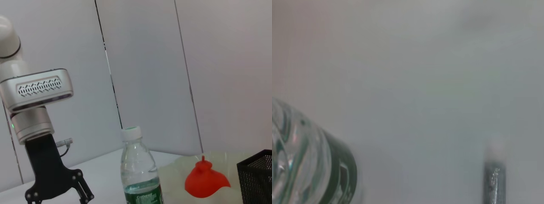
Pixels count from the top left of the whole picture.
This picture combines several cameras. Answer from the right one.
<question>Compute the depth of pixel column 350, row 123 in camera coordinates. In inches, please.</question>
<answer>10.8 inches</answer>
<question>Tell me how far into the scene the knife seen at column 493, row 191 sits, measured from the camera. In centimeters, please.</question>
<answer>24.7 centimeters</answer>
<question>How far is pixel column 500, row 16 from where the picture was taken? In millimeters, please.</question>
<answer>289 millimeters</answer>
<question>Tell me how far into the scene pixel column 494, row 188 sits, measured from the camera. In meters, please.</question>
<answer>0.248 meters</answer>
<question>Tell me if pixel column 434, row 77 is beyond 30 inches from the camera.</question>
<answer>no</answer>
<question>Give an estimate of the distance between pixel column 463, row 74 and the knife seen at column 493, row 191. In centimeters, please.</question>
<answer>9.1 centimeters</answer>
